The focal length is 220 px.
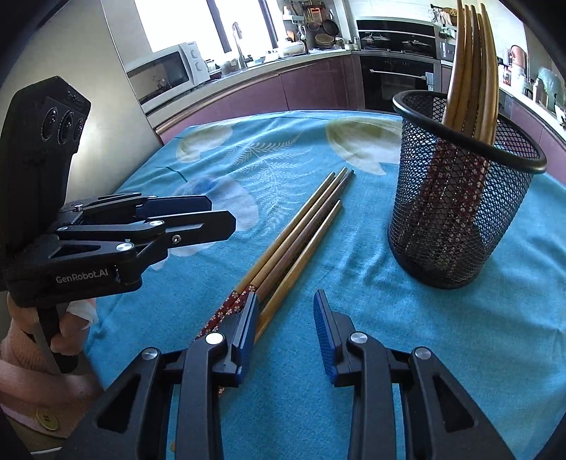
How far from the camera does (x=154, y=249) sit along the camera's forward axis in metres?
0.08

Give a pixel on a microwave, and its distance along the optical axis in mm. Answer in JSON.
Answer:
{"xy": [166, 77], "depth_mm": 574}

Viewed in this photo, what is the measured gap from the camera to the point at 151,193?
27.5cm

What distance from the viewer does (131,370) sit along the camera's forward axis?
0.05 meters

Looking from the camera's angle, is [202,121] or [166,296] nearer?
[166,296]

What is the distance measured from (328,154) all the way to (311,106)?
1.24 m

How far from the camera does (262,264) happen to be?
0.478 feet

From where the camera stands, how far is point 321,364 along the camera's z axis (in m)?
0.10

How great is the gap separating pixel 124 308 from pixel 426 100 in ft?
0.92

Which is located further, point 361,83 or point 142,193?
point 361,83

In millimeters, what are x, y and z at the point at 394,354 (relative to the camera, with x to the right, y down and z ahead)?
(44, 44, 72)

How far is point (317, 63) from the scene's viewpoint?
1078 mm

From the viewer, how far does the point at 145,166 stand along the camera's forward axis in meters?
0.36

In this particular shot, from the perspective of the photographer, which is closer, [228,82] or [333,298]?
[333,298]

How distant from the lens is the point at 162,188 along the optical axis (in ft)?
0.90

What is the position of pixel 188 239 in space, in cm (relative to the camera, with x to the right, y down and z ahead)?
(-4.9, -0.3, 10.4)

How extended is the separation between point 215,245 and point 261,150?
0.494 ft

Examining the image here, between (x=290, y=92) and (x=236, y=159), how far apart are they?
3.286ft
